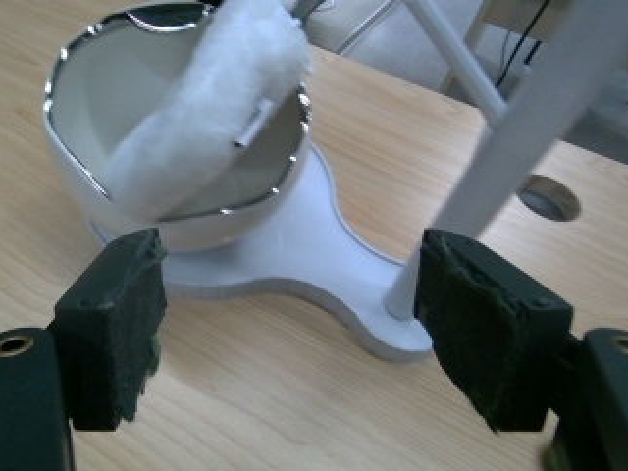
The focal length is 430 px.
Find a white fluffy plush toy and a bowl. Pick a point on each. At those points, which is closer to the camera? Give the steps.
White fluffy plush toy: pixel (185, 142), depth ≈ 14.9 cm
Bowl: pixel (120, 63), depth ≈ 22.5 cm
Comparison: 14.9 < 22.5
Answer: white fluffy plush toy
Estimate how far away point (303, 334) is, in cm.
23.9
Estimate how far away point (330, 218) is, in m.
0.278
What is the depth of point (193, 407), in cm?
21.0
